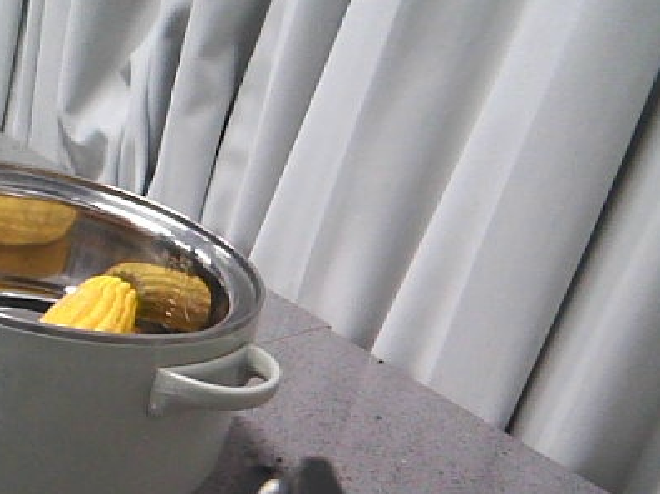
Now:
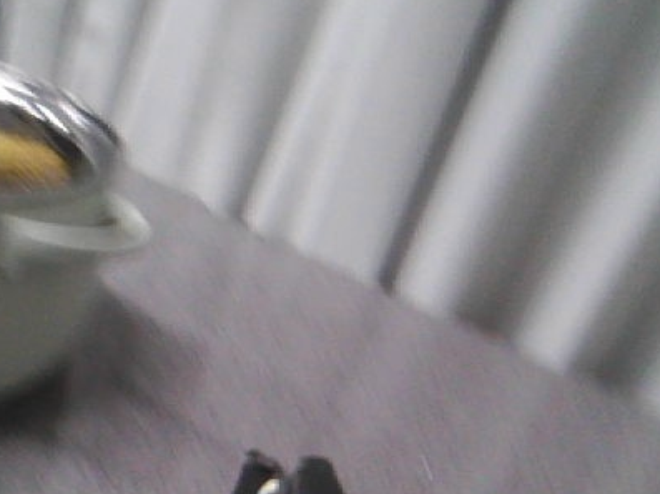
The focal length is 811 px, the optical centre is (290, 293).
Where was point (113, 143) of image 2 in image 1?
[250, 279]
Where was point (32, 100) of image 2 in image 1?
[182, 234]
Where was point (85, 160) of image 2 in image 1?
[225, 293]
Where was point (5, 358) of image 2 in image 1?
[138, 488]
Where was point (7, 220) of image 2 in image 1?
[156, 361]
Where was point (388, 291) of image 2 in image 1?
[509, 435]
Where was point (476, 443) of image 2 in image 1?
out of view
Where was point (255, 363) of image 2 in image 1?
out of view
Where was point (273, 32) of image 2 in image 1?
[410, 170]
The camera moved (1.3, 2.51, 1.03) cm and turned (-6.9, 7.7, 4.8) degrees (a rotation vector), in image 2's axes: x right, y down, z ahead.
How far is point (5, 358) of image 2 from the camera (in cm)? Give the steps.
Match in image 1: (138, 488)
Lens distortion: small
With the camera's turn undone = (138, 488) rotated by (6.9, -7.7, -4.8) degrees = (40, 408)
Disparity in y = 408 − 358 = 50 px
Pixels from centre = 408 − 293 = 115 px
Depth = (focal length × move down − pixels from centre × move ahead) ÷ disparity = (811 × 2.51 − 115 × 1.03) ÷ 50 = (2035.61 − 118.45) ÷ 50 = 1917.16 ÷ 50 = 38.3 cm
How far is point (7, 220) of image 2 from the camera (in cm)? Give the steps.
Match in image 1: (156, 361)
Lens distortion: small
With the camera's turn undone = (156, 361) rotated by (6.9, -7.7, -4.8) degrees = (44, 280)
Disparity in y = 280 − 220 = 60 px
Pixels from centre = 280 − 293 = -13 px
Depth = (focal length × move down − pixels from centre × move ahead) ÷ disparity = (811 × 2.51 − (-13) × 1.03) ÷ 60 = (2035.61 − (-13.39)) ÷ 60 = 2049 ÷ 60 = 34.1 cm
